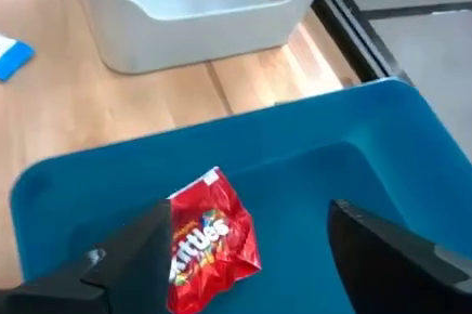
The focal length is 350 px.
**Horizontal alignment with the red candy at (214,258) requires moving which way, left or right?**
left

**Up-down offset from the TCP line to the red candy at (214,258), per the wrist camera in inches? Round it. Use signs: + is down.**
3

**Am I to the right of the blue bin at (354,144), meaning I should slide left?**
No.

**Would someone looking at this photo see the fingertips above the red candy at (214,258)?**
Yes.

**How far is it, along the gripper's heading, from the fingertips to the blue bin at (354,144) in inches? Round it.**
7

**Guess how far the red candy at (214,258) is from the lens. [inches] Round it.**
8

